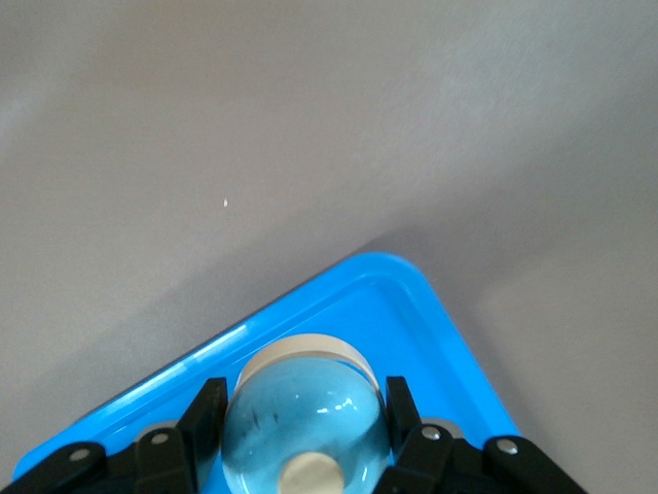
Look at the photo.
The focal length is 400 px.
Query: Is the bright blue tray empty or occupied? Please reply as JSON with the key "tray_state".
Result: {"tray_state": "occupied"}
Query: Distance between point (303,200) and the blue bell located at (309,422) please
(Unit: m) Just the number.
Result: 0.176
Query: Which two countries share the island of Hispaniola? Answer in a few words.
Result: Haiti and the Dominican Republic
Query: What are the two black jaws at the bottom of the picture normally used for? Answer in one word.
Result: Gripping
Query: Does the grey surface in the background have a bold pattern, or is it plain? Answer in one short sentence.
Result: It is plain grey with soft patches of light and shadow.
